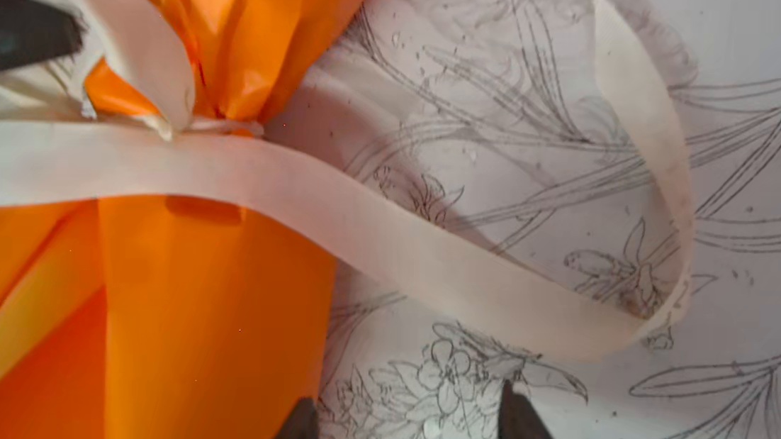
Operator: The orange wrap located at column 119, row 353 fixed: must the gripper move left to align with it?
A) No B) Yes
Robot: B
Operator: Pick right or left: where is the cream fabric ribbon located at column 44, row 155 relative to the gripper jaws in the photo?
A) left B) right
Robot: A
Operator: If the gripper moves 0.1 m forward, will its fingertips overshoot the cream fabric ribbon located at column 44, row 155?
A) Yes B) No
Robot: A
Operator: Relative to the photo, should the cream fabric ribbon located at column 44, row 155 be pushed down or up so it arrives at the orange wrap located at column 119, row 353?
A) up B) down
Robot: B
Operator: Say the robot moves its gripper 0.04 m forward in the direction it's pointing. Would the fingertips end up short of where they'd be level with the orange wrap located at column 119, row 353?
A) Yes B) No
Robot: B
